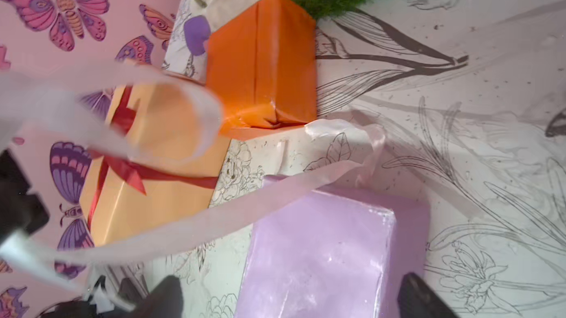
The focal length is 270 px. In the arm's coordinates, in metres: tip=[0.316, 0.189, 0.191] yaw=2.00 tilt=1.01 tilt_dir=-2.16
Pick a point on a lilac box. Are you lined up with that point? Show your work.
Lilac box: pixel (333, 254)
Where the gripper would land, going straight down: (432, 262)
Gap right in the picture ~ -0.047 m
Gap up in the picture ~ 0.006 m
Picture right, in the arm's axes = (cos(yaw), sin(yaw)) = (cos(2.00), sin(2.00)) = (-0.416, 0.909)
Picture up, in the arm's axes = (-sin(yaw), cos(yaw)) = (-0.909, -0.416)
Move = gap right * picture right + gap up * picture up = -0.047 * (-0.416, 0.909) + 0.006 * (-0.909, -0.416) = (0.014, -0.045) m
New position = tip + move = (0.316, 0.189) + (0.014, -0.045) = (0.330, 0.144) m
Length of the move = sqrt(0.014**2 + (-0.045)**2) = 0.047 m
Lined up (within 0.02 m)? 0.047 >= 0.02, so no
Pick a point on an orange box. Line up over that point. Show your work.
Orange box: pixel (262, 80)
Where the gripper would land, going straight down: (432, 262)
Gap right in the picture ~ -0.121 m
Gap up in the picture ~ 0.165 m
Picture right, in the arm's axes = (cos(yaw), sin(yaw)) = (cos(2.00), sin(2.00)) = (-0.416, 0.909)
Picture up, in the arm's axes = (-sin(yaw), cos(yaw)) = (-0.909, -0.416)
Move = gap right * picture right + gap up * picture up = -0.121 * (-0.416, 0.909) + 0.165 * (-0.909, -0.416) = (-0.100, -0.179) m
New position = tip + move = (0.316, 0.189) + (-0.100, -0.179) = (0.216, 0.010) m
Length of the move = sqrt((-0.100)**2 + (-0.179)**2) = 0.205 m
Lined up before moving (within 0.02 m)? 0.205 >= 0.02, so no
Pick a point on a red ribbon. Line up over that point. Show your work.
Red ribbon: pixel (131, 171)
Where the gripper would land, going straight down: (432, 262)
Gap right in the picture ~ -0.296 m
Gap up in the picture ~ 0.088 m
Picture right, in the arm's axes = (cos(yaw), sin(yaw)) = (cos(2.00), sin(2.00)) = (-0.416, 0.909)
Picture up, in the arm's axes = (-sin(yaw), cos(yaw)) = (-0.909, -0.416)
Move = gap right * picture right + gap up * picture up = -0.296 * (-0.416, 0.909) + 0.088 * (-0.909, -0.416) = (0.043, -0.306) m
New position = tip + move = (0.316, 0.189) + (0.043, -0.306) = (0.359, -0.117) m
Length of the move = sqrt(0.043**2 + (-0.306)**2) = 0.309 m
Lined up before moving (within 0.02 m)? 0.309 >= 0.02, so no
